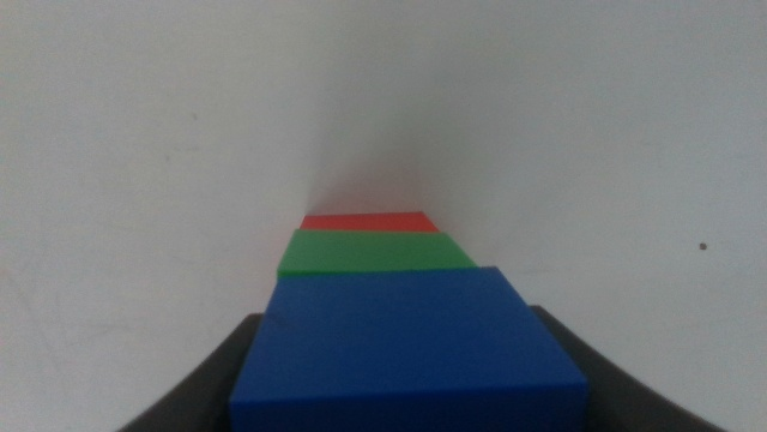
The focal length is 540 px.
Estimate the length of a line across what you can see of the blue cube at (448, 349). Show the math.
Actual size ≈ 5.6 cm
Opposite edges: (251, 349), (562, 349)
Size in pixels = 562 - 251 = 311 px
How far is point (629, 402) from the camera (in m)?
0.08
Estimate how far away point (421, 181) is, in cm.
23.4
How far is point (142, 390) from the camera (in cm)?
23.7
